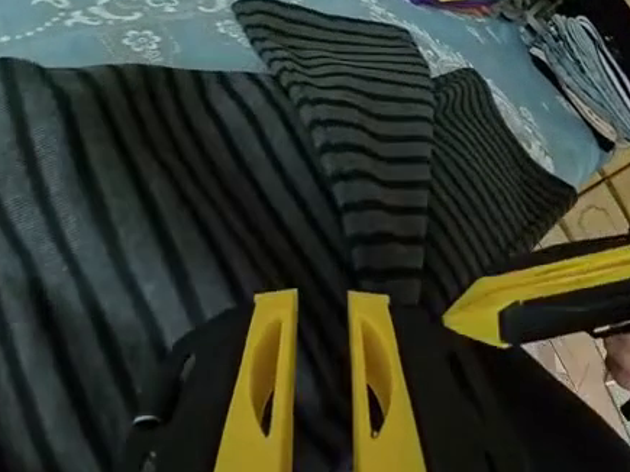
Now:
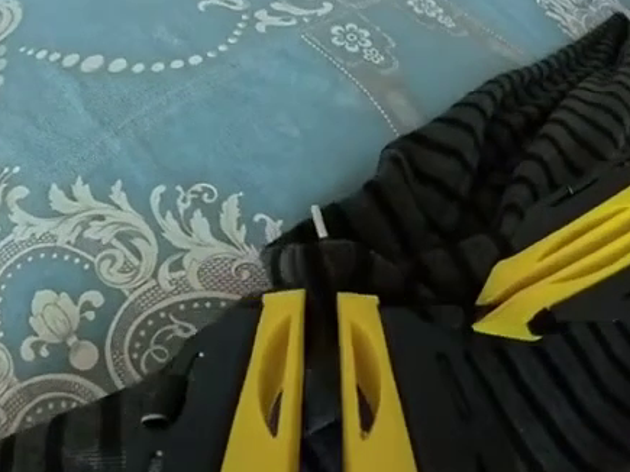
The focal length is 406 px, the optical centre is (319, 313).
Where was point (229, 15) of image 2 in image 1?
[50, 10]
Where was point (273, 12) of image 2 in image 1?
[86, 13]
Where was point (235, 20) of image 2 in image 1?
[52, 15]
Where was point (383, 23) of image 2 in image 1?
[179, 34]
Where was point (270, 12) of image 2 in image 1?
[84, 13]
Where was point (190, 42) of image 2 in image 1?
[8, 26]
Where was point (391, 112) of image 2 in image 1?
hidden
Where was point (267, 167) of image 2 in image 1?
hidden
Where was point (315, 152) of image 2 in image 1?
hidden
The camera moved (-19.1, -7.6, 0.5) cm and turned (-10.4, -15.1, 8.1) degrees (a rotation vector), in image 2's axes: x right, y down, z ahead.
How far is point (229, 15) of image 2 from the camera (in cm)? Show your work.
Match in image 1: (50, 10)
Lens distortion: too large to triangulate
Depth by eye: about 35.2 cm
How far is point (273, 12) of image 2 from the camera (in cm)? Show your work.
Match in image 1: (86, 13)
Lens distortion: too large to triangulate
Depth by eye: about 36.3 cm
